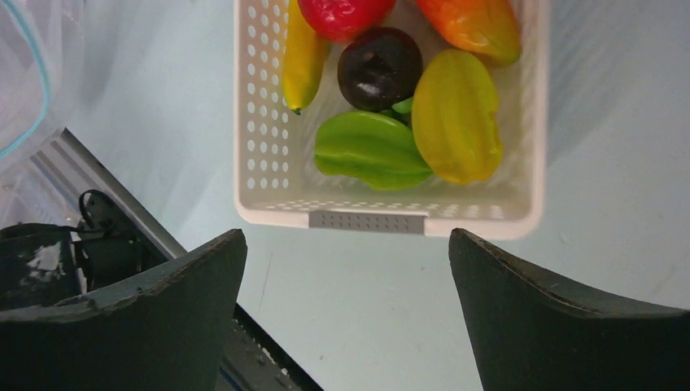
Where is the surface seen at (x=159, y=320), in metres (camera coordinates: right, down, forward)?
(-0.045, 0.029, 0.082)

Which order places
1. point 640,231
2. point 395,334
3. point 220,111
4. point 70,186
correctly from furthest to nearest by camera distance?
1. point 70,186
2. point 220,111
3. point 395,334
4. point 640,231

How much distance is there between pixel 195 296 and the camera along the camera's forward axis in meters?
0.101

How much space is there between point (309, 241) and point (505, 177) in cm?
18.2

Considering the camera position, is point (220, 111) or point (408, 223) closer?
point (408, 223)

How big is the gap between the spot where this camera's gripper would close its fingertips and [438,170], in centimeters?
12.5

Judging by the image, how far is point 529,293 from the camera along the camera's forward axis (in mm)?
84

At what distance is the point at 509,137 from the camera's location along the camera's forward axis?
0.265 metres

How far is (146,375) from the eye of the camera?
0.077 metres

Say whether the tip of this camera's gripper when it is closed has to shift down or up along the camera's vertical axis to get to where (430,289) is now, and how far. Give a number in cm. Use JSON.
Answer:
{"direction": "down", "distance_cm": 6.1}

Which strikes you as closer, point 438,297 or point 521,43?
point 521,43

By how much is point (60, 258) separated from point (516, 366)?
0.387 meters

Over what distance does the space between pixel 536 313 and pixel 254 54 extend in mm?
266

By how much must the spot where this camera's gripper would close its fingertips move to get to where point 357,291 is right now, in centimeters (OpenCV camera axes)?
(0.9, 6.9, 17.1)

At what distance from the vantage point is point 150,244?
1.346 feet

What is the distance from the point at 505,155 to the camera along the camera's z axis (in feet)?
0.877

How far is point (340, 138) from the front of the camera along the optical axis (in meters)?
0.270

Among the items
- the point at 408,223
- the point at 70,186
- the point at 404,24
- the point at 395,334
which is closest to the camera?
the point at 408,223

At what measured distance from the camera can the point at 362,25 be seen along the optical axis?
0.842 ft

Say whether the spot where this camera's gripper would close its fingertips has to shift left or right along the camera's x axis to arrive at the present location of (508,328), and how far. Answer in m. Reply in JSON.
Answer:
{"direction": "right", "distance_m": 0.045}

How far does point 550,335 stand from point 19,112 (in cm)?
70.4

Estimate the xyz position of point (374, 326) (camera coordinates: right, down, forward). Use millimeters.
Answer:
(24, 116, 315)

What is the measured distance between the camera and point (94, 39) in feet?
1.468

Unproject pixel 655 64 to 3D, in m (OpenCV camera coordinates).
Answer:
(0.206, -0.089, 0.233)

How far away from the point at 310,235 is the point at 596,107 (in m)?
0.252

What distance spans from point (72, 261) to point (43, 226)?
1.71 inches

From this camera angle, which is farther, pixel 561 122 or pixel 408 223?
pixel 561 122
